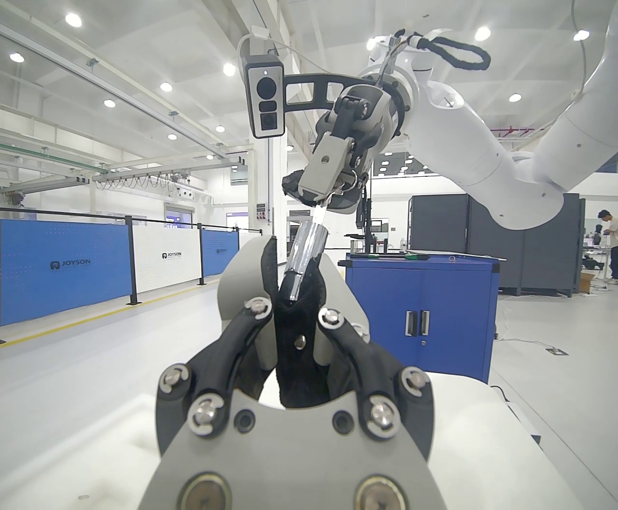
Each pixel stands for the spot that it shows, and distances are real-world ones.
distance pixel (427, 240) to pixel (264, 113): 4.09 metres.
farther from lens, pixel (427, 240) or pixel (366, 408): Pixel (427, 240).
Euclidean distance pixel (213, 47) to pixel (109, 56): 1.86 metres.
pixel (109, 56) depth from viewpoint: 3.66 metres.
